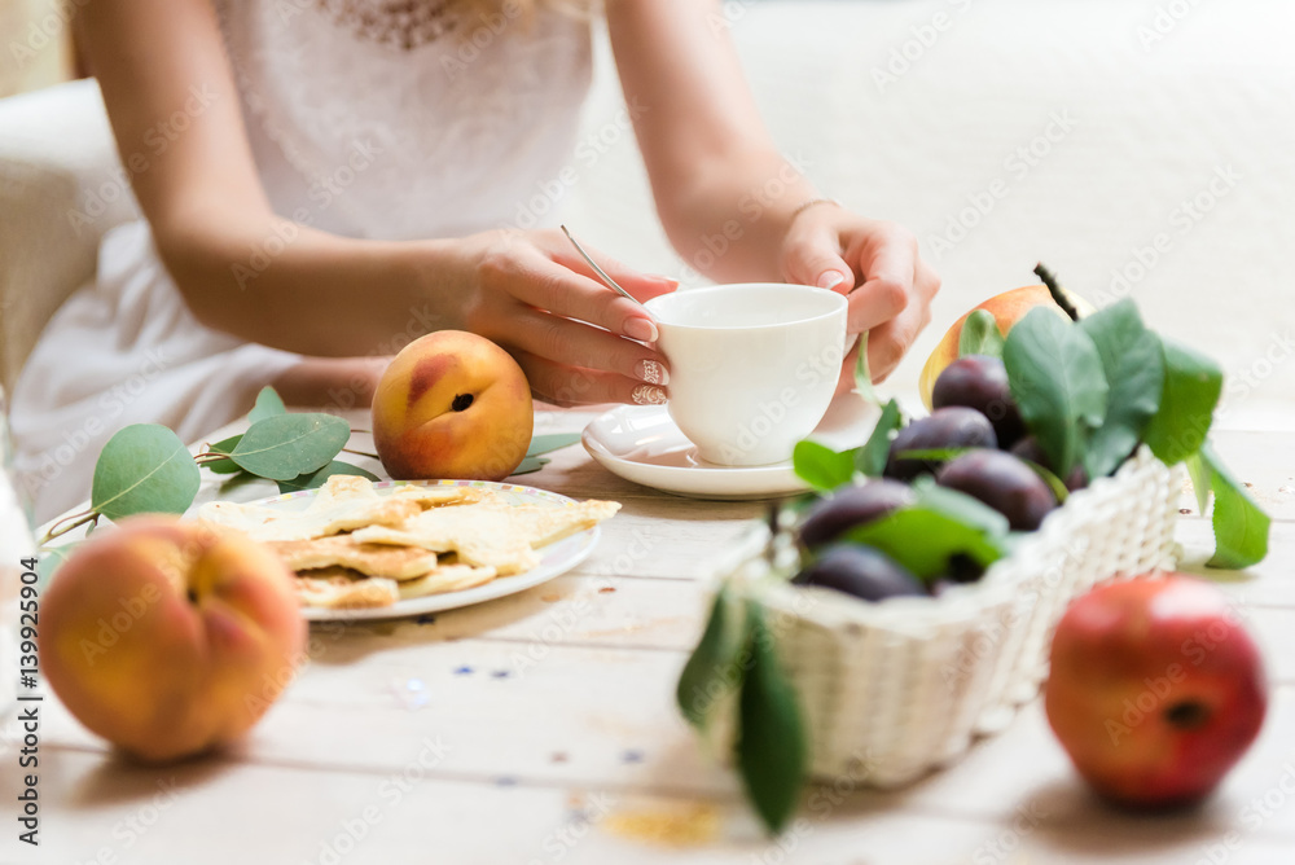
How much does the white saucer measure along its longest side in cm? 14.3 cm
check: width of the peach at (170, 635) < 5.6 cm? no
From this vantage point, how far off is the white cup in cm? 80.9 cm
Not the length, the width: how wide is the white cup in cm? 9.7 cm
which one is more distant the peach at (170, 635) or the metal spoon the metal spoon
Let me know the depth of the white saucer. Use cm. 81.0 cm
